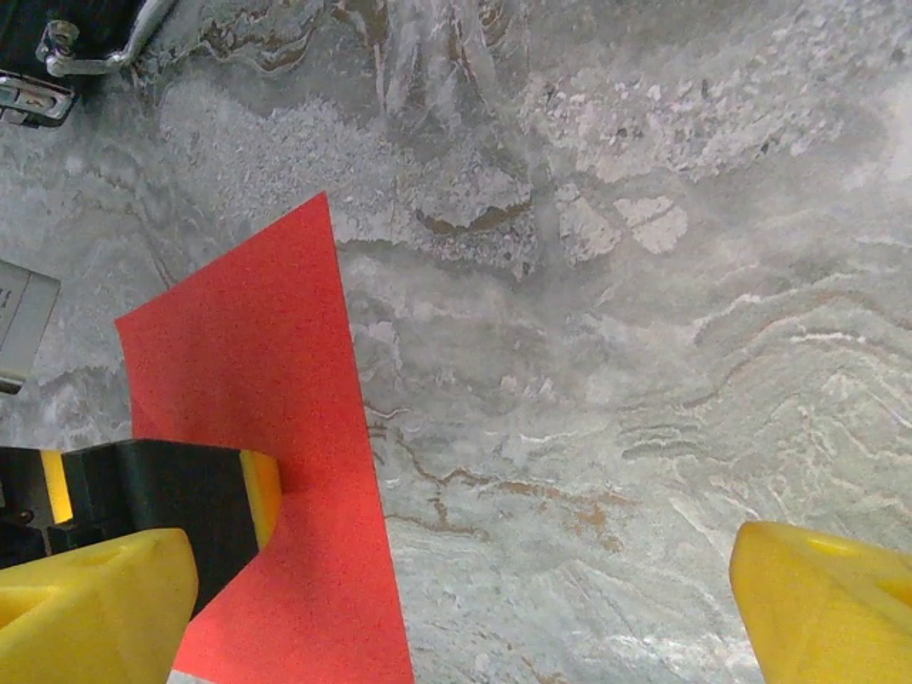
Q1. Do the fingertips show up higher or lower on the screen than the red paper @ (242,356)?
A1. lower

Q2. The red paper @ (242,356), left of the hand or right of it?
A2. left

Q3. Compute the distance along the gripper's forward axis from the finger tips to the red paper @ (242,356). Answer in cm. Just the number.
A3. 14.4

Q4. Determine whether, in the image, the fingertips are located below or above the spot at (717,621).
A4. above

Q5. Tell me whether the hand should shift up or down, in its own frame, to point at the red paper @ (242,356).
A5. down

